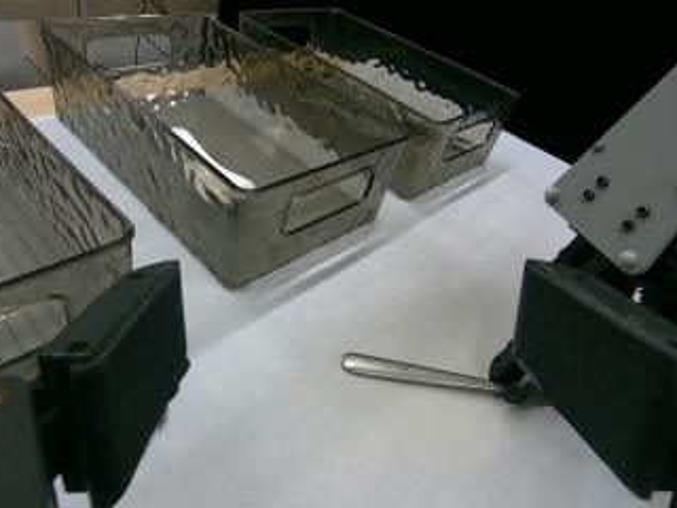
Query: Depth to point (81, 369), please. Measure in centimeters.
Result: Maybe 6.3 centimeters.
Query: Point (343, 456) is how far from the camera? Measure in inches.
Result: About 8.8 inches.
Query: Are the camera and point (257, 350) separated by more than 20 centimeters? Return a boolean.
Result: true
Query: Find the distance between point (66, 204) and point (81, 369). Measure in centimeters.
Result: Estimated: 21.5 centimeters.
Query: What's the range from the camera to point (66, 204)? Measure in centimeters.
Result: That's 24.2 centimeters.
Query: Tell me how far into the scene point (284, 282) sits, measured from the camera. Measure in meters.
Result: The camera is 0.301 meters from point (284, 282).
